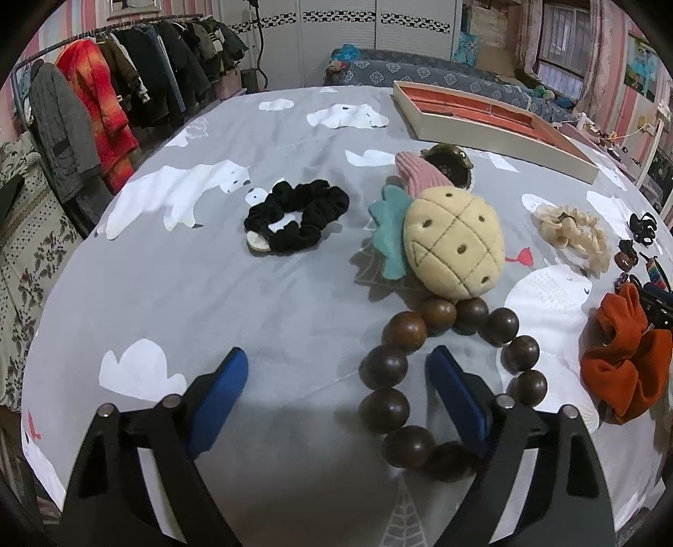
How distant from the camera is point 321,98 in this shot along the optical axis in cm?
36.7

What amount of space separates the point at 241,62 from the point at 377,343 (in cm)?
361.7

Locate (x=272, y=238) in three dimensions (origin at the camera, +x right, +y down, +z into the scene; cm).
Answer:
(-3.9, -2.3, 15.3)

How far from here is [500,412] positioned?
0.061 m

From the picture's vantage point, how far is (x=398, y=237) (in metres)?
0.123

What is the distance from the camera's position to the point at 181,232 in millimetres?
171

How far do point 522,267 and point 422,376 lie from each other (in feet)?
0.363

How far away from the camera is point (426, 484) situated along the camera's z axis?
3.09 inches

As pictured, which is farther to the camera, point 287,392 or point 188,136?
point 188,136

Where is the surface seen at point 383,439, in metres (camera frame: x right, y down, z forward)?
(0.020, 0.070, 0.094)

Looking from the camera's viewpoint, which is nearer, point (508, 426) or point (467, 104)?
point (508, 426)

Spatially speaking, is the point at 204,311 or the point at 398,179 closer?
the point at 204,311

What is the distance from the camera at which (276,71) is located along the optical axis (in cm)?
253.0

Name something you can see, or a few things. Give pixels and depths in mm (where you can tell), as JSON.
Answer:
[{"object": "pineapple plush clip", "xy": [454, 244], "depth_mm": 108}, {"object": "wooden bead bracelet", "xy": [387, 370]}]

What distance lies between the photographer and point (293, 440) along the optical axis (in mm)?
94

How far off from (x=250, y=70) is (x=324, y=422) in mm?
3421

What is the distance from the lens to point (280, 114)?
1.048ft

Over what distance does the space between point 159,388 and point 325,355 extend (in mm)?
91
